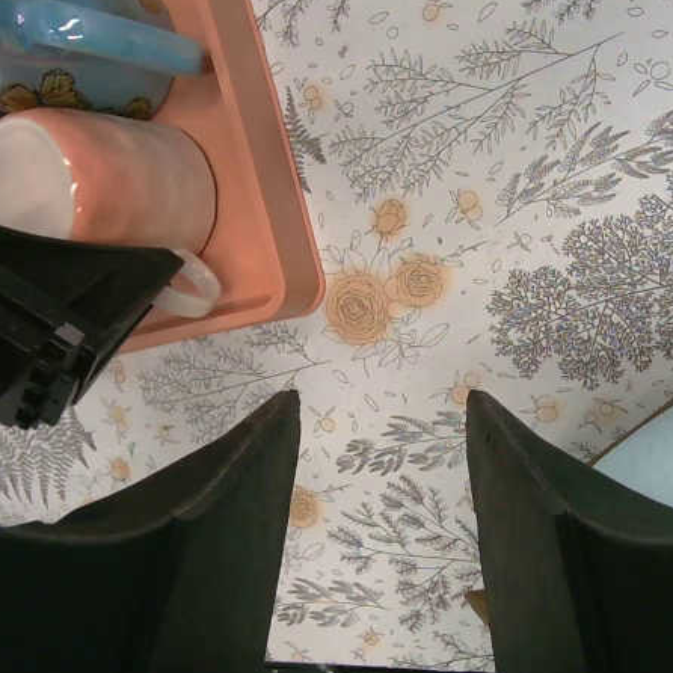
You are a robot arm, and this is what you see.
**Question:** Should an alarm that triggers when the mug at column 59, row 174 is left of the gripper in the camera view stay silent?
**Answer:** no

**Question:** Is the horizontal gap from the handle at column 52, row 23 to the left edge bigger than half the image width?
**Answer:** no

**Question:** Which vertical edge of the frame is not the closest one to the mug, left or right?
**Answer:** right

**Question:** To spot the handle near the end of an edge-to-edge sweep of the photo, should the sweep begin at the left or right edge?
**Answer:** right

